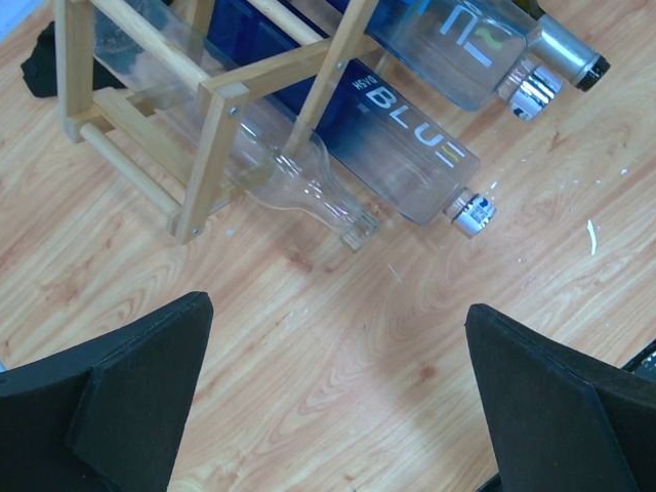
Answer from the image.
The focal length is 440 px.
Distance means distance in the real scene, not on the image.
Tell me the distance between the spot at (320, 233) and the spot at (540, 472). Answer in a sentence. Measured point to point, the spot at (320, 233) and the spot at (540, 472) are 37.5 cm apart.
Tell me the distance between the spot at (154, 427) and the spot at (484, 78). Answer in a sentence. Measured point to point, the spot at (154, 427) and the spot at (484, 78) are 28.7 cm apart.
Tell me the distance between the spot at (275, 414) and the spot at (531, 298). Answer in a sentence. Measured point to point, the spot at (275, 414) and the spot at (531, 298) are 28.1 cm apart.
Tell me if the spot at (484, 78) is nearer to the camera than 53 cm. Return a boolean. true
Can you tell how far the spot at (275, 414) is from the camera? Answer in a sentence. Along the camera's viewing axis, the spot at (275, 414) is 44.9 cm out.
